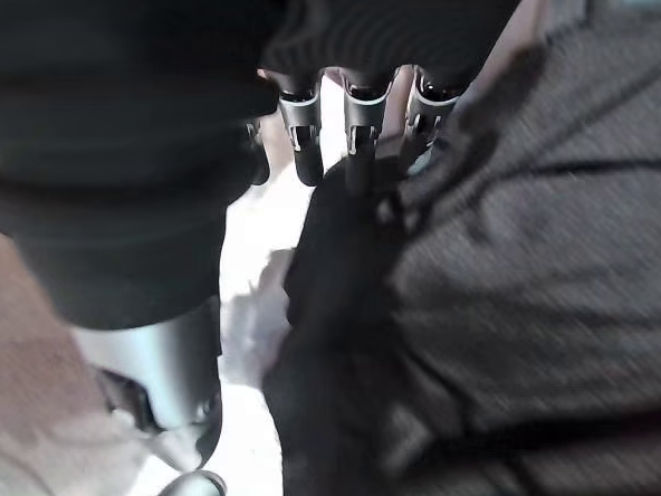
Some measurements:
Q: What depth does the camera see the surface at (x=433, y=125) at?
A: 13.8 centimetres or so.
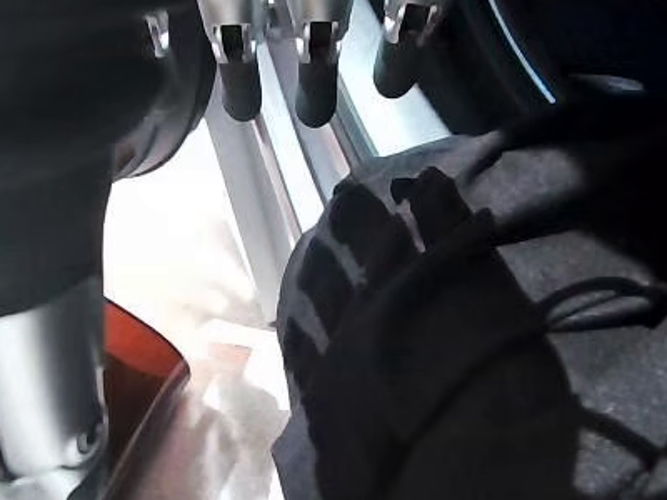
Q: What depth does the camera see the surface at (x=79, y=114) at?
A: 5.4 centimetres or so.
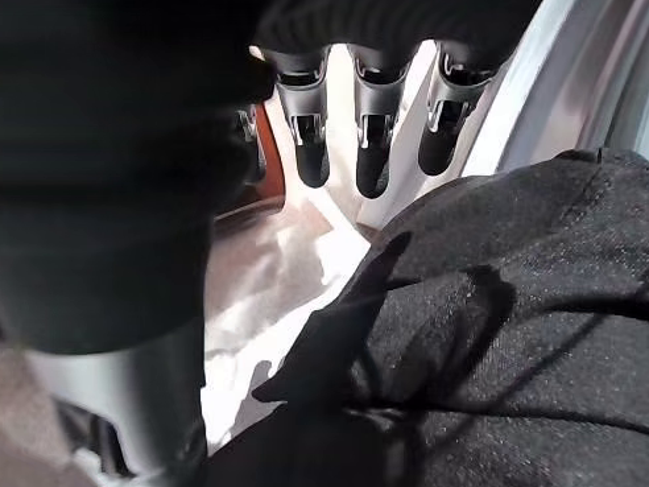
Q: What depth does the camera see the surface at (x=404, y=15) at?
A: 7.4 centimetres or so.
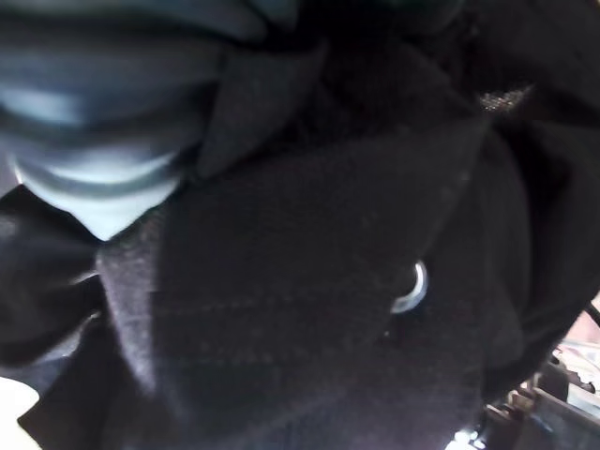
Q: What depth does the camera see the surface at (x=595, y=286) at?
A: 9.0 centimetres or so.
